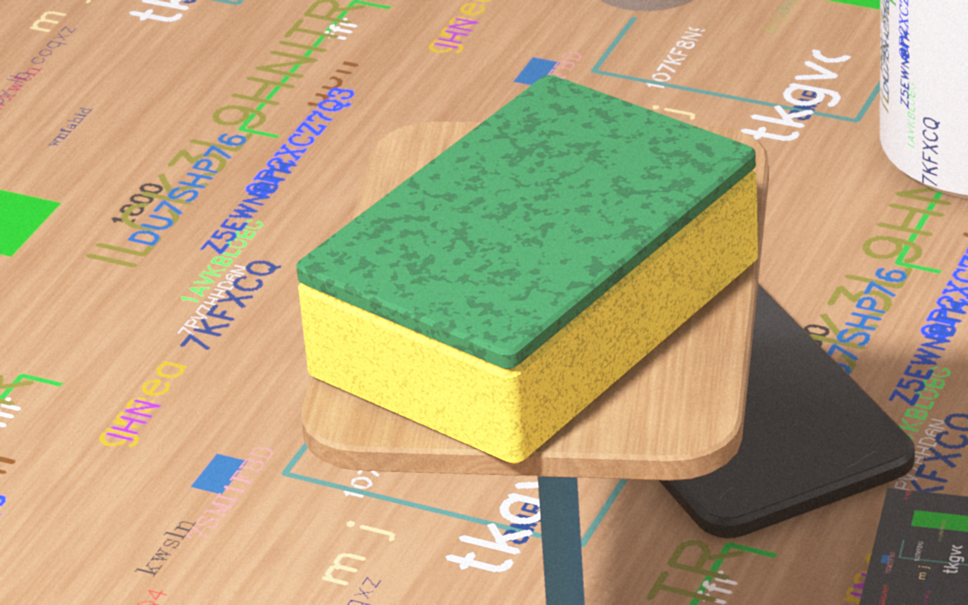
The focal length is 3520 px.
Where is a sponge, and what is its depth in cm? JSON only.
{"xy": [529, 265], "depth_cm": 88.5}
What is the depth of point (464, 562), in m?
1.11
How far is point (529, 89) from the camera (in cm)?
95.1
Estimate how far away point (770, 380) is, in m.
1.16
